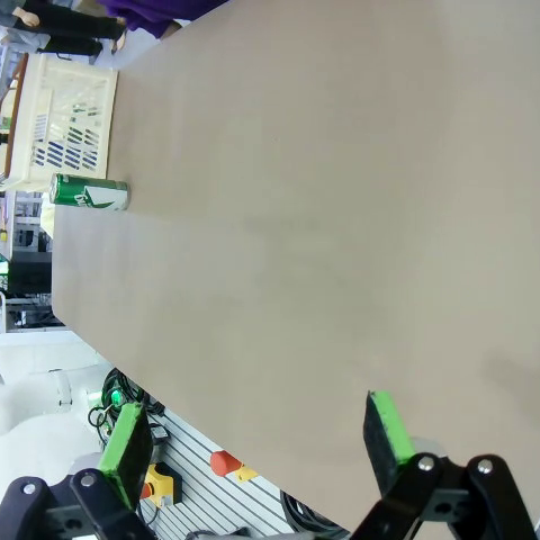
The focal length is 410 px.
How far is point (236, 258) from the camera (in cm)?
43.6
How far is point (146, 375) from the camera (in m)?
0.606
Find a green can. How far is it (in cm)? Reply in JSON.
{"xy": [70, 190], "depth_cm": 58.5}
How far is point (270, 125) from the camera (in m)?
0.390
